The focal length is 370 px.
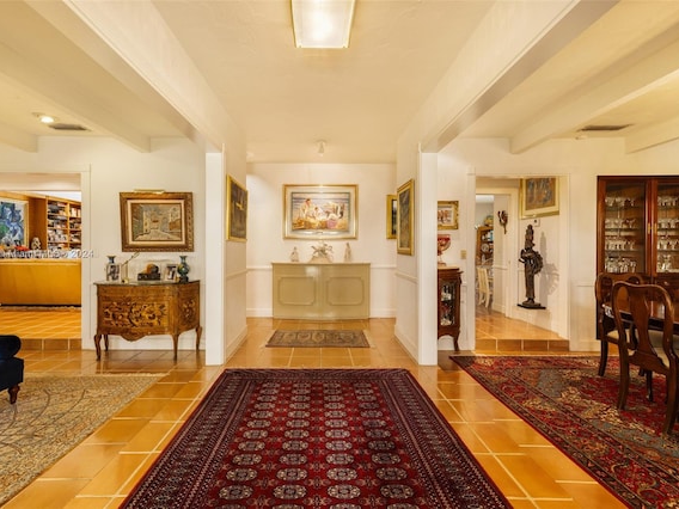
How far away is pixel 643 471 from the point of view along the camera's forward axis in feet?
6.79

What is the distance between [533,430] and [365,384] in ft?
4.29

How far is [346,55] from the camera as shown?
9.08ft

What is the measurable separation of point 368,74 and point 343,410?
2.67 meters

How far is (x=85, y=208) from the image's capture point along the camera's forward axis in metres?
4.32

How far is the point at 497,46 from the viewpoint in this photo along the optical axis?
7.17ft

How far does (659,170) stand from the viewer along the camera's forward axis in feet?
15.6

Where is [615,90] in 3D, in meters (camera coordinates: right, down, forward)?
(2.22, -1.33, 3.08)

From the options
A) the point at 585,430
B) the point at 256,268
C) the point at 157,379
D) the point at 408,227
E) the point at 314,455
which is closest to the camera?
the point at 314,455

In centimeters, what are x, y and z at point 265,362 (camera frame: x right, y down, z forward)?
(-78, 113, 383)

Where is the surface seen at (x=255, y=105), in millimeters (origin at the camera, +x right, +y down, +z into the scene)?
(-864, -1514, 3715)

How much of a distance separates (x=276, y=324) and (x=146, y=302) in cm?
224

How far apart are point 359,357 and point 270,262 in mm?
2887

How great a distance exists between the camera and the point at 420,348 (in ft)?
12.7

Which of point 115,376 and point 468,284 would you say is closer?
point 115,376

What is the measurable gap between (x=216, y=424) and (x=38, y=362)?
2.73 meters

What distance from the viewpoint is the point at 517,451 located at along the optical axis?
2245 millimetres

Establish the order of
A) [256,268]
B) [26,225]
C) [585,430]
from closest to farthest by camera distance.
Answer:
[585,430], [256,268], [26,225]

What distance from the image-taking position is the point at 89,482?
1833 millimetres

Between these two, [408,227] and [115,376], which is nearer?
[115,376]

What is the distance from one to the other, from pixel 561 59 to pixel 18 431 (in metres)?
4.57

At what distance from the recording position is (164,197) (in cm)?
434
